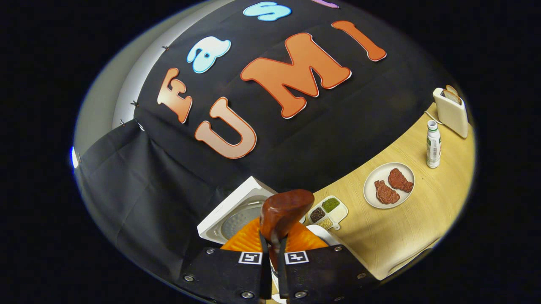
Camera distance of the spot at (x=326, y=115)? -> About 513 mm
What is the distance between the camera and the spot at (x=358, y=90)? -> About 418 mm
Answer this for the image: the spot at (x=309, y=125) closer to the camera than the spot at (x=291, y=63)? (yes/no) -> No
